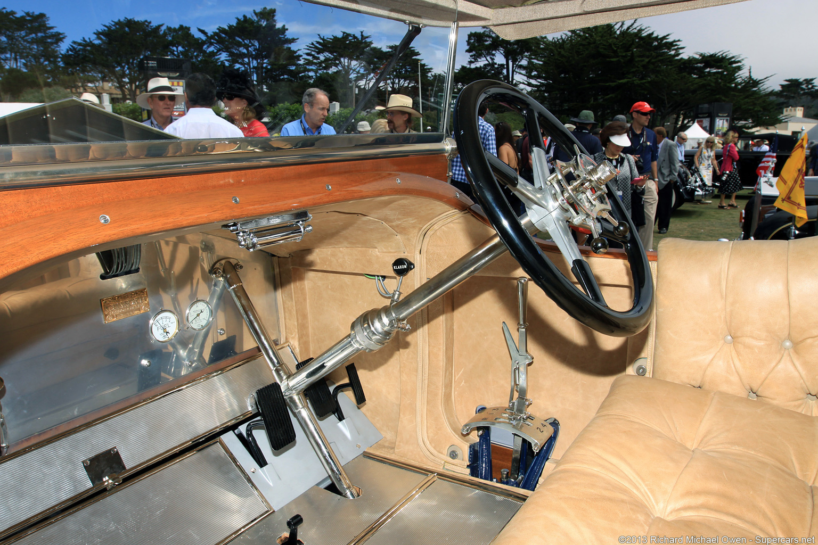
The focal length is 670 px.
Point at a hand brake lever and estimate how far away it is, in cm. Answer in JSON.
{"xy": [520, 351], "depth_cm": 143.3}
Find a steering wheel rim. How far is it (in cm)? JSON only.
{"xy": [520, 237], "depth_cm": 93.6}
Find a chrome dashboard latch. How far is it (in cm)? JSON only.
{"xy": [271, 230], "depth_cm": 112.0}
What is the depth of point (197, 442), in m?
1.433
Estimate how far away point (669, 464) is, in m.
1.068
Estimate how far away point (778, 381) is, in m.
1.217
